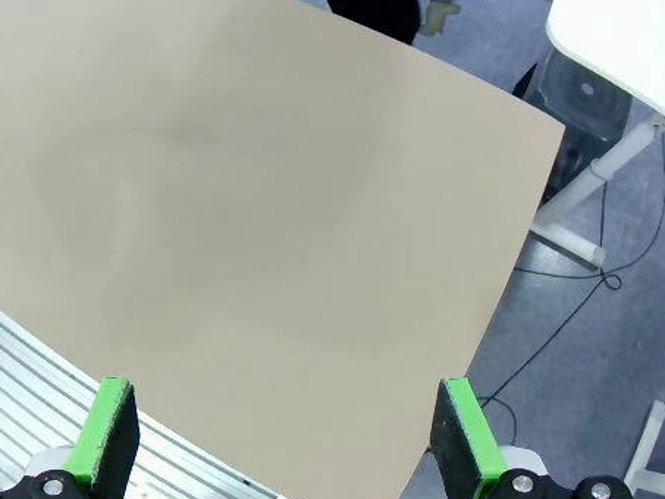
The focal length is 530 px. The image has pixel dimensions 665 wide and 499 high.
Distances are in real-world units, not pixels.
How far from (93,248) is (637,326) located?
63.41 inches

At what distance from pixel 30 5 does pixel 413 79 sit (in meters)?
0.646

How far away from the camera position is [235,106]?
685 mm

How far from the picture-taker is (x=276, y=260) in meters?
0.638

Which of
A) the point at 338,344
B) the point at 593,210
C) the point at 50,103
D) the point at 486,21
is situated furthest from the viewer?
the point at 486,21

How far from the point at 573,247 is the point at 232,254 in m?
1.282

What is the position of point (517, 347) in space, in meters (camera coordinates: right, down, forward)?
(0.558, 0.293, 1.520)

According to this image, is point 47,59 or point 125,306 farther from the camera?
point 47,59

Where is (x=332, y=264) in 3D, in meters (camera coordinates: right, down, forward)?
(0.000, 0.019, 0.639)

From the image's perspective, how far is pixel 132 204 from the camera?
64.9 centimetres

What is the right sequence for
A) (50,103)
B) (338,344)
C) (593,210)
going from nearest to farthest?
(338,344) < (50,103) < (593,210)

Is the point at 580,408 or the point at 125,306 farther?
the point at 580,408

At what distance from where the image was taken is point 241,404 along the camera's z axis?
59.5 cm

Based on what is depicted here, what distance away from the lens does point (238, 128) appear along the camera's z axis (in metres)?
0.678

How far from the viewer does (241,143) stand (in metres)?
0.673

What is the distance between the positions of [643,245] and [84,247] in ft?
5.533

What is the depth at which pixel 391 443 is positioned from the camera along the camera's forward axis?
591 mm

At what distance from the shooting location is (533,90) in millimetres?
1298

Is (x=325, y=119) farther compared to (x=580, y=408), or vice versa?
(x=580, y=408)

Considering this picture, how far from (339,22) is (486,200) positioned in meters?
0.328

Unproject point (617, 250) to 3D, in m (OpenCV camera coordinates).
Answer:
(0.948, 0.007, 1.596)

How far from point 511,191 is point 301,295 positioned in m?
0.305

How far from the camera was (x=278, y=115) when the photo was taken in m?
0.684
